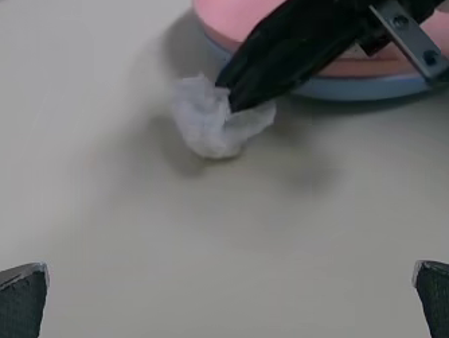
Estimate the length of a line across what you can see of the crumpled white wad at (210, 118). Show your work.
Real size ≈ 4.6 cm
Edge pixels: (172, 104), (254, 135)
Apparent size = √((254 − 172)² + (135 − 104)²) = 88 px
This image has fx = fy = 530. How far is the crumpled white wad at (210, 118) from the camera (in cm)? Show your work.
Depth = focal length × real size / apparent size = 530 × 4.6 / 88 = 27.7 cm
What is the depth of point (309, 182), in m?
0.253
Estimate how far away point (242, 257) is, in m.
0.227
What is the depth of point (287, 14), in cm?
24.6
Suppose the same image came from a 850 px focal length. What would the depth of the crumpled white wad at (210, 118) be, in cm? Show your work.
Depth = focal length × real size / apparent size = 850 × 4.6 / 88 = 44.4 cm
